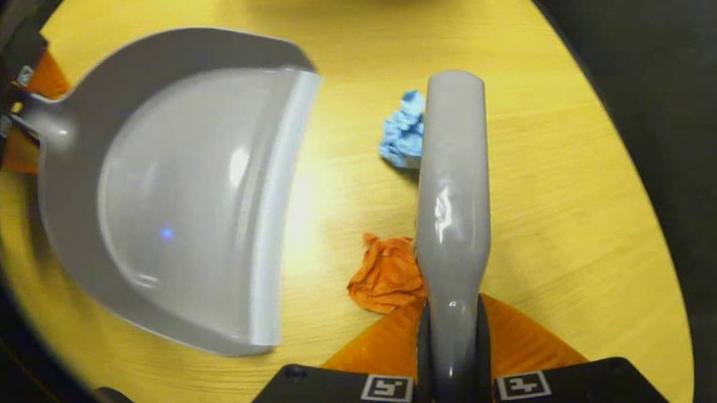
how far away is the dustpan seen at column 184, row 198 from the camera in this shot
9 inches

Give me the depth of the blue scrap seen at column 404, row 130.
8 inches

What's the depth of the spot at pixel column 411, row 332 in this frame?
4 inches

